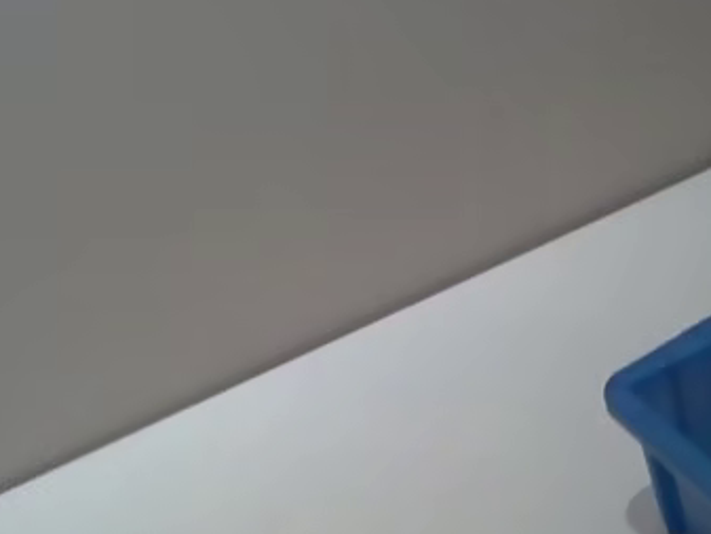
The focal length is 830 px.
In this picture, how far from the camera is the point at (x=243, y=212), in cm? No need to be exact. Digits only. 49
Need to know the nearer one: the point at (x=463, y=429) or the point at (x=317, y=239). point at (x=463, y=429)
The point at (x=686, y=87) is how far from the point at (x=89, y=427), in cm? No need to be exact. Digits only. 43
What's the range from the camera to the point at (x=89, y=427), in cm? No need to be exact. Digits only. 51
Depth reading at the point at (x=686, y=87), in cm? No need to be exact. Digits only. 54
